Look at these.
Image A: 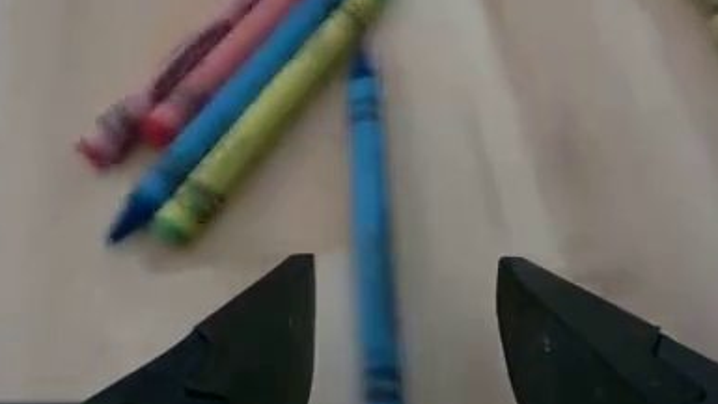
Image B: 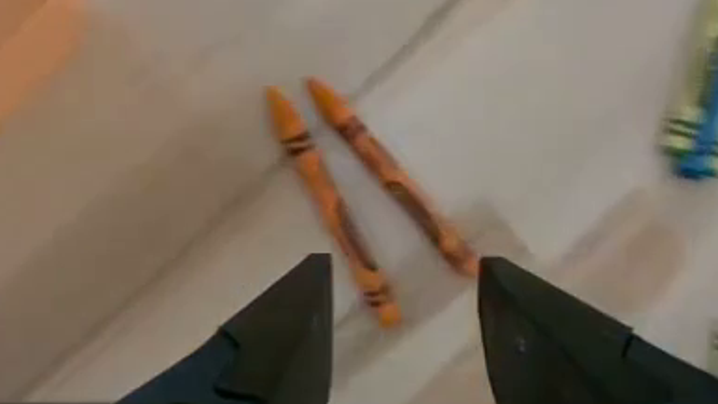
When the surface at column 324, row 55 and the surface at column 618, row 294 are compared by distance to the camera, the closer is the surface at column 324, row 55.
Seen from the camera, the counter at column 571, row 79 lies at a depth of two hundred twenty-seven millimetres.
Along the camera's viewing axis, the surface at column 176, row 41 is one hundred ninety-four millimetres out.
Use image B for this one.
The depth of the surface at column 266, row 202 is two hundred eight millimetres.
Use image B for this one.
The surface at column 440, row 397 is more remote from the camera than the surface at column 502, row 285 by one hundred forty-one millimetres.
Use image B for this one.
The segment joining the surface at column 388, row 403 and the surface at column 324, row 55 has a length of one hundred thirty millimetres.
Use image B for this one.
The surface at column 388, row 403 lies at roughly two hundred twenty-nine millimetres from the camera.
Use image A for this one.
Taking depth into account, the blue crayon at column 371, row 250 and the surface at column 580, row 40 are eighty-four millimetres apart.
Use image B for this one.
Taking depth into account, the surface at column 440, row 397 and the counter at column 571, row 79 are one hundred thirty-one millimetres apart.
